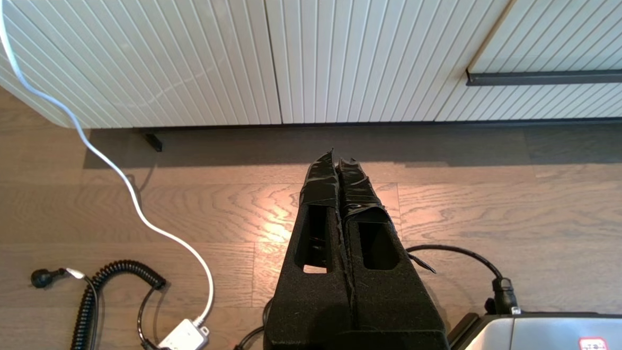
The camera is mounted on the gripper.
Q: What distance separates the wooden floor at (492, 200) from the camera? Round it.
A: approximately 0.77 m
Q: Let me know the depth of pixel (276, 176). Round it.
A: approximately 0.79 m
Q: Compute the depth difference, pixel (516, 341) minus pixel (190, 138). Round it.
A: approximately -0.38 m
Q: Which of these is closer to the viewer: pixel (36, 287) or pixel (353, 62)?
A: pixel (353, 62)
